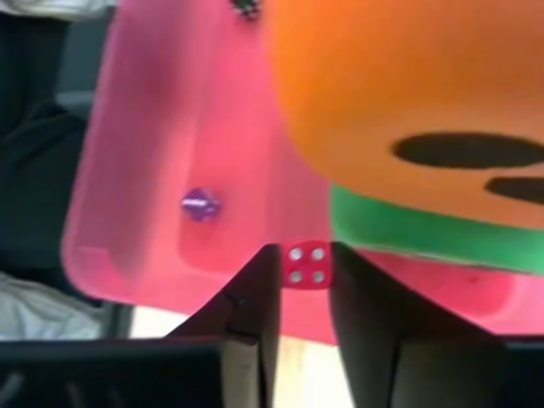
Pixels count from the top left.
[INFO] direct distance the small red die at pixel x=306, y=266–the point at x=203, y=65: 15.5 centimeters
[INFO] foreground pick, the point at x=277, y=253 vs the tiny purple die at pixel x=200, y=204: the point at x=277, y=253
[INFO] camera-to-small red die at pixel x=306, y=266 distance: 9.8 centimeters
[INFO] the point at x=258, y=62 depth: 20.5 centimeters
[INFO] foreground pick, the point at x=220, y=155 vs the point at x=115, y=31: the point at x=115, y=31
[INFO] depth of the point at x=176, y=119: 19.7 centimeters
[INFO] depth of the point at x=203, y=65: 21.0 centimeters
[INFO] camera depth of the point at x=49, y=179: 42.5 centimeters
